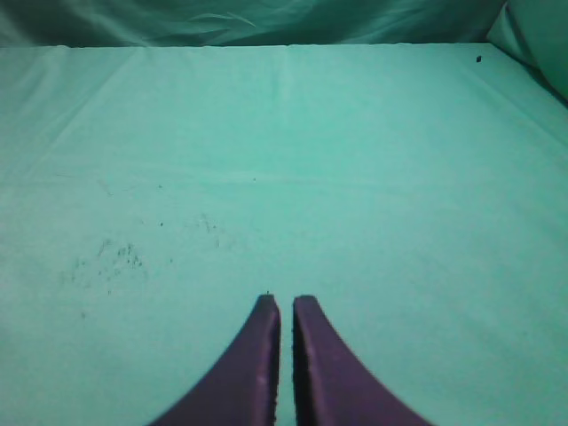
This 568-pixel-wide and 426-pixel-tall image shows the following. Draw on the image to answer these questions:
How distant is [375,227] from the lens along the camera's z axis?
13.35 inches

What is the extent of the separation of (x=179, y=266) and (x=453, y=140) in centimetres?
28.9

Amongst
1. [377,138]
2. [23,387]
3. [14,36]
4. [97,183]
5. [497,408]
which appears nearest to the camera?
[497,408]

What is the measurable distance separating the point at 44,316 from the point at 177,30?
546 millimetres

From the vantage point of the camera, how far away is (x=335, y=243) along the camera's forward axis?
0.33 m

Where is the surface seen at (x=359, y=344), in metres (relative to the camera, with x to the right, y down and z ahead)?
(0.044, 0.087, 0.259)

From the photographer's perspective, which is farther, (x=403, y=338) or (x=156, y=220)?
(x=156, y=220)

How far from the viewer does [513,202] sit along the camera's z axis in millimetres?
354

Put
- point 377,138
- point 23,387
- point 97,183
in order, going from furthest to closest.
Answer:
point 377,138, point 97,183, point 23,387

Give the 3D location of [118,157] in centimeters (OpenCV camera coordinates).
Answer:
(-16.7, -4.0, 43.5)

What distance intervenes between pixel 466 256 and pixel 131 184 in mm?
288

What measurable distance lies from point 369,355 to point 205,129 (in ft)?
1.01

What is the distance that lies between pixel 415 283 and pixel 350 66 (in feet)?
1.24

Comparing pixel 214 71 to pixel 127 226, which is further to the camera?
pixel 214 71

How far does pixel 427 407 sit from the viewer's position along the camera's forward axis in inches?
9.00

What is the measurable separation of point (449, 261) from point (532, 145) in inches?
7.49

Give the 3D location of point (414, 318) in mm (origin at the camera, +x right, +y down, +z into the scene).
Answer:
(80, 75, 272)

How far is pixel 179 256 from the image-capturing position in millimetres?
323

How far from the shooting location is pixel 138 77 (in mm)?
591

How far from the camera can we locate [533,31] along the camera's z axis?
543 millimetres

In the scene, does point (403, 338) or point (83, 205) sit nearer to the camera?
point (403, 338)

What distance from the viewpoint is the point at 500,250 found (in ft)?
1.03

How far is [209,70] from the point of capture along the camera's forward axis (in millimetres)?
602
